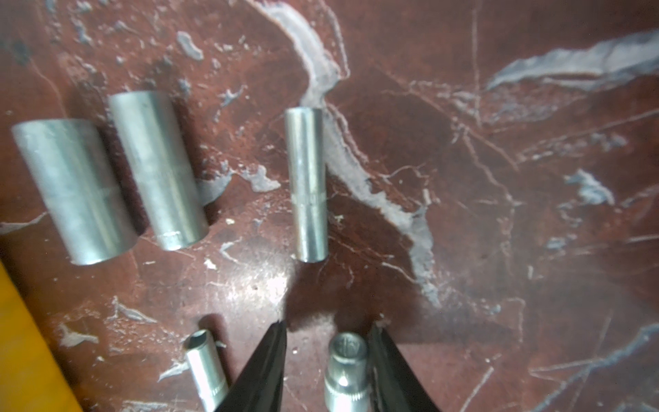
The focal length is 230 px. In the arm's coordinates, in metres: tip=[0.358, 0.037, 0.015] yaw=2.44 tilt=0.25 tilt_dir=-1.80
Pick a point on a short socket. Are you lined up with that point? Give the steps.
Short socket: pixel (347, 356)
Spot straight below the gripper: (327, 325)
Offset right in the picture: about 0.009 m
Offset up in the picture: about -0.006 m
Picture right, in the arm's axes = (cos(yaw), sin(yaw)) = (cos(2.44), sin(2.44)) = (-0.764, 0.645)
Picture up, in the arm's axes = (-sin(yaw), cos(yaw)) = (-0.645, -0.764)
Move = offset right * picture right + offset up * picture up = 0.009 * (-0.764, 0.645) + (-0.006) * (-0.645, -0.764) = (-0.003, 0.010) m
Target = tip + move = (0.358, 0.037) + (-0.003, 0.010) = (0.355, 0.047) m
Length of the move = sqrt((-0.003)^2 + 0.010^2) = 0.010 m
Lined up (within 0.02 m)? 0.010 < 0.02, so yes
